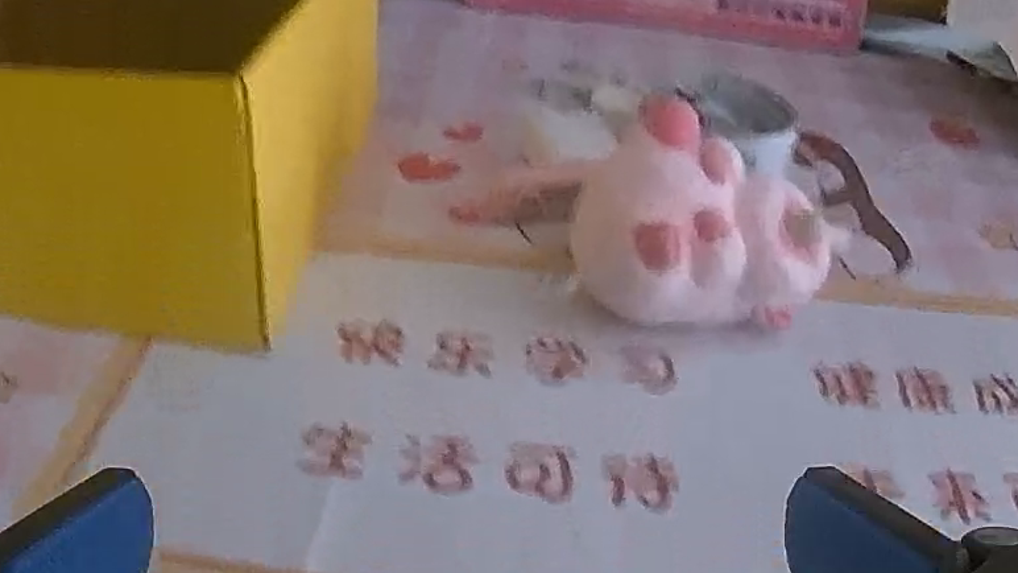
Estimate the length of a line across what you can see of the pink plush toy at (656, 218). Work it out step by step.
True size: about 8.2 cm
Edge pixels: (604, 305), (705, 138)
Size in the image = sqrt((705 - 604)^2 + (305 - 138)^2) = 195 px
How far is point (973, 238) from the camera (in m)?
0.502
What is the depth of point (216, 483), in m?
0.335
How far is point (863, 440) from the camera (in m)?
0.365
